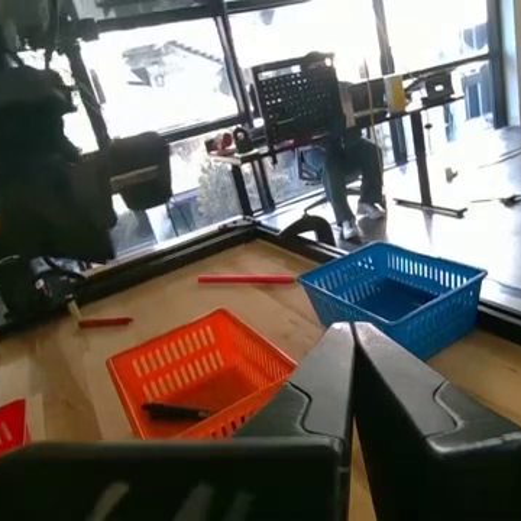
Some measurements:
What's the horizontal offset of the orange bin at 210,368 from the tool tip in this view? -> Best guess: 108 mm left.
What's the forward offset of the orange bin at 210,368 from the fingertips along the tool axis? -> About 281 mm along the axis.
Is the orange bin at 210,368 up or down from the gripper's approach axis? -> Shift down.
